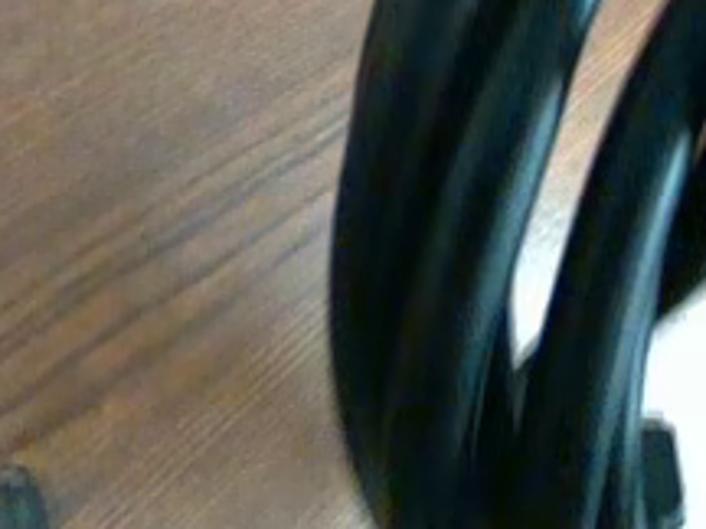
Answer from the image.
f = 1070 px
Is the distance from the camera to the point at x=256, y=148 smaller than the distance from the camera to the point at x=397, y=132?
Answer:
No.
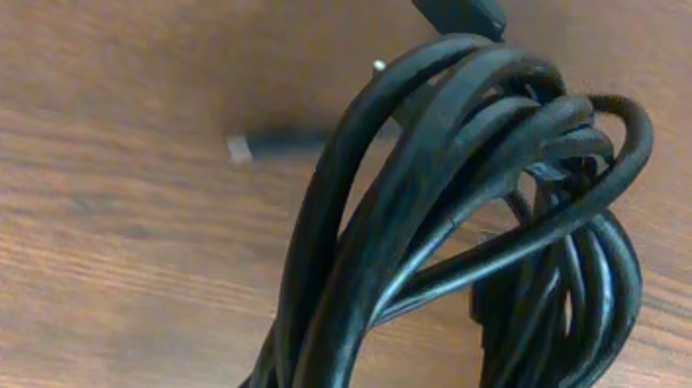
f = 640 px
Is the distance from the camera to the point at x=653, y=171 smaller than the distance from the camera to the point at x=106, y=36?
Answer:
No.
